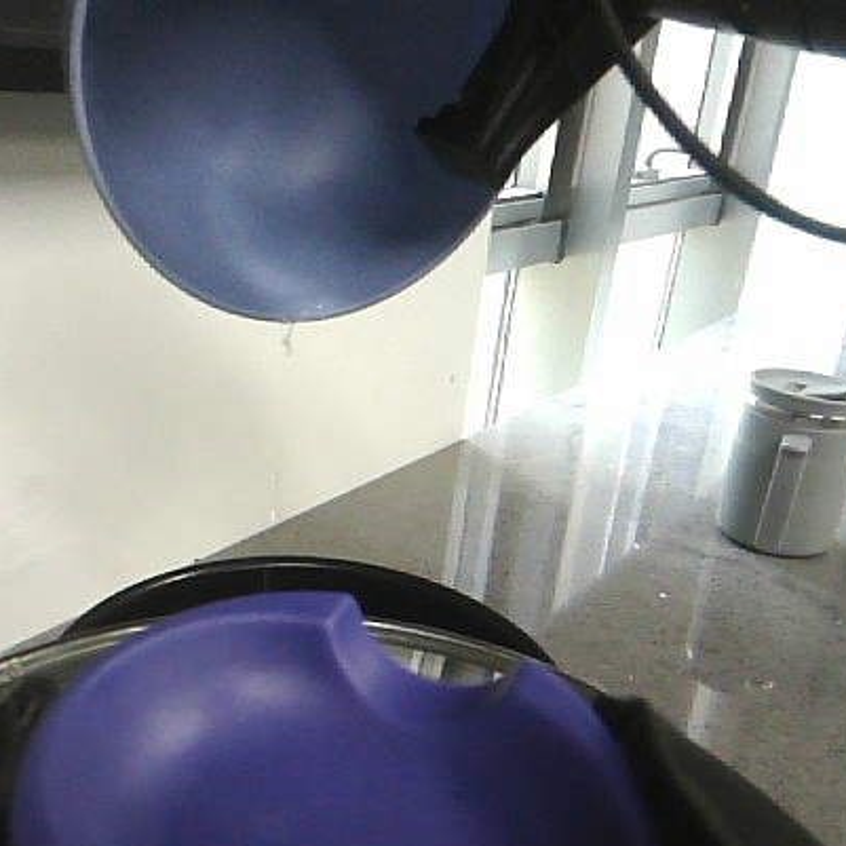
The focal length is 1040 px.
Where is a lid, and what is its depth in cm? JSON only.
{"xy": [800, 391], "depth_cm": 77.8}
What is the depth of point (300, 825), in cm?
8.9
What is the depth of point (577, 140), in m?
1.659
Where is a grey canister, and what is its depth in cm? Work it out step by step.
Pixel: (800, 433)
Opposite edges: (768, 550), (815, 373)
Apparent span = √((815 - 768)² + (550 - 373)²) = 183 px
Real span ≈ 14.2 cm
Distance = focal length × real span / apparent span = 1040 × 14.2 / 183 = 80.7 cm
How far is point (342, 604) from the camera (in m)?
0.105
